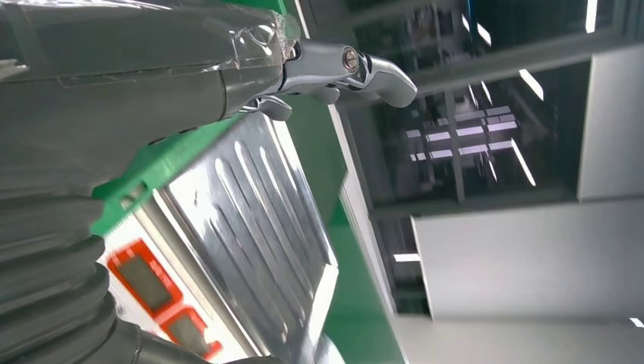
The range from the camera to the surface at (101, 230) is 17.2cm.
